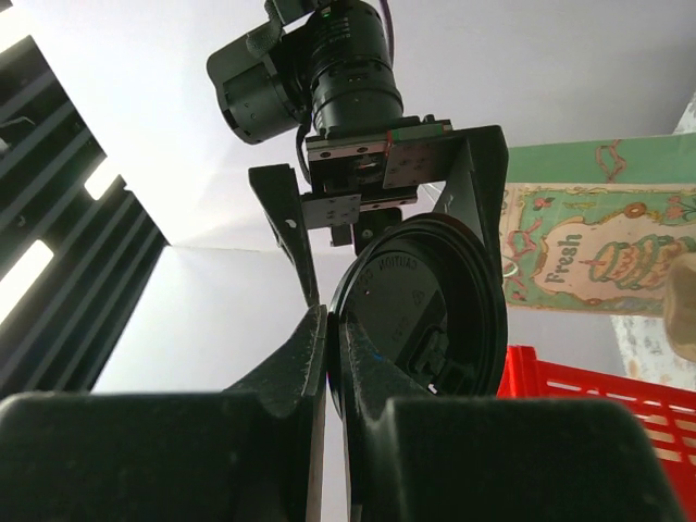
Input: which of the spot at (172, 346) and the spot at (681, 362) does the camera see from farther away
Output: the spot at (172, 346)
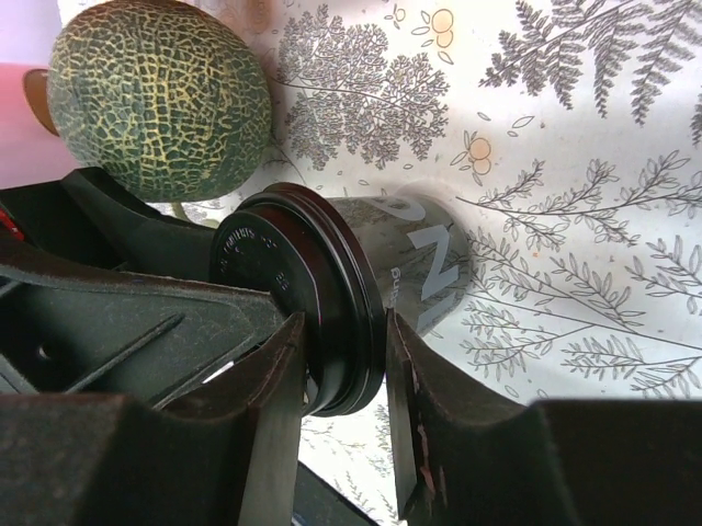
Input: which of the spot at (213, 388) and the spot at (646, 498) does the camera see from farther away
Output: the spot at (213, 388)
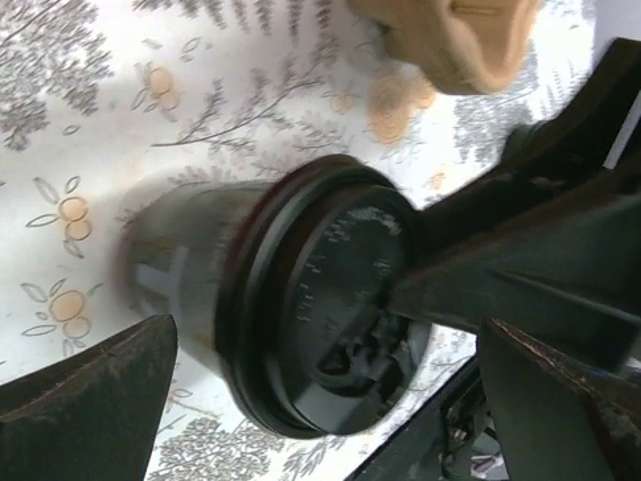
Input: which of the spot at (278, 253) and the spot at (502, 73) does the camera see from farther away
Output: the spot at (502, 73)
